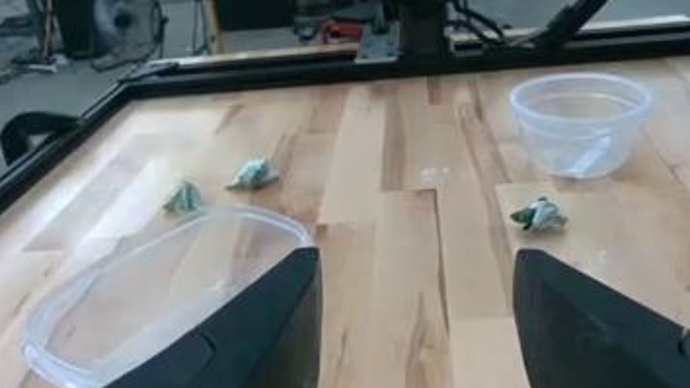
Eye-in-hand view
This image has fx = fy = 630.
Q1. Range to the point at (236, 215)?
A. 91 centimeters B. 43 centimeters
A1. B

Q2. What depth would a depth sensor at the camera report for the point at (252, 344)?
A. 3 centimeters B. 7 centimeters C. 11 centimeters D. 5 centimeters
A2. B

Q3. which one closer to camera, the point at (149, 106) or the point at (494, 318)?
A. the point at (494, 318) B. the point at (149, 106)
A3. A

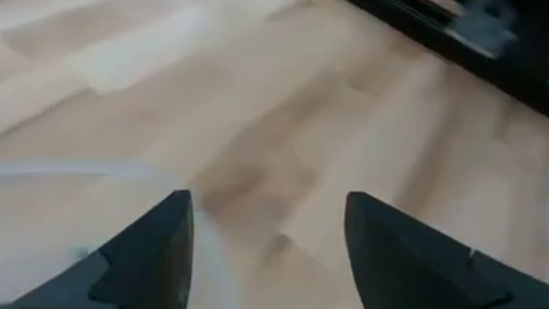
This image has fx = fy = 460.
Q4. Range to the point at (355, 24)?
A. 22 centimeters B. 48 centimeters
A4. B

Q5. What depth would a depth sensor at the camera report for the point at (341, 121)?
A. 35 centimeters B. 73 centimeters
A5. A

Q6. which one closer to camera, the point at (364, 90) or the point at (511, 224)?
A. the point at (364, 90) B. the point at (511, 224)
A6. B

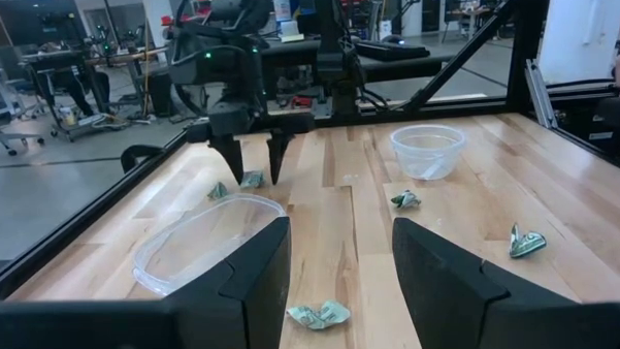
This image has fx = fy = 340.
Q7. Range to the point at (333, 48)?
A. 60 centimeters B. 33 centimeters C. 108 centimeters
A7. A

Q8. What depth would a depth sensor at the camera report for the point at (167, 189)?
A. 48 centimeters B. 77 centimeters
A8. A

Q9. which one closer to camera, the point at (92, 330) or the point at (580, 114)?
A. the point at (92, 330) B. the point at (580, 114)
A9. A

